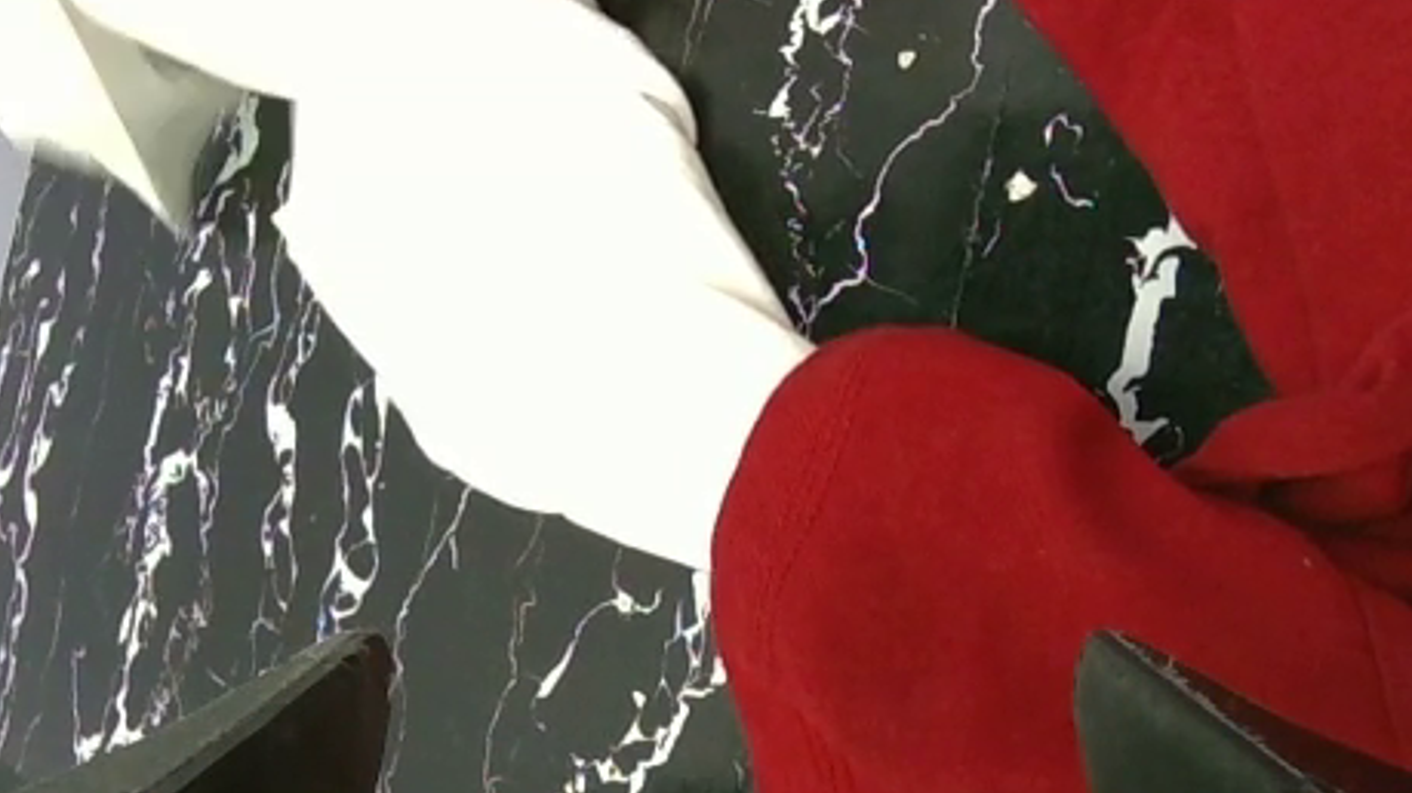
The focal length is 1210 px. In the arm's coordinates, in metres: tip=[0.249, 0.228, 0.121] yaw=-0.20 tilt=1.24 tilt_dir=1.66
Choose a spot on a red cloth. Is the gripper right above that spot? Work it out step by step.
Red cloth: at (1388, 10)
Going straight down, the gripper lands at: (1016, 706)
Error right in the picture: about 0.072 m
Error up in the picture: about 0.100 m
Picture right, in the arm's axes = (cos(yaw), sin(yaw)) = (cos(-0.20), sin(-0.20)) = (0.980, -0.199)
Picture up, in the arm's axes = (-sin(yaw), cos(yaw)) = (0.199, 0.980)
Move = error right * picture right + error up * picture up = 0.072 * (0.980, -0.199) + 0.100 * (0.199, 0.980) = (0.090, 0.084) m
Goal = tip + move = (0.249, 0.228) + (0.090, 0.084) = (0.339, 0.312) m
Length of the move = sqrt(0.090^2 + 0.084^2) = 0.123 m
Lined up (within 0.02 m)? 0.123 >= 0.02, so no
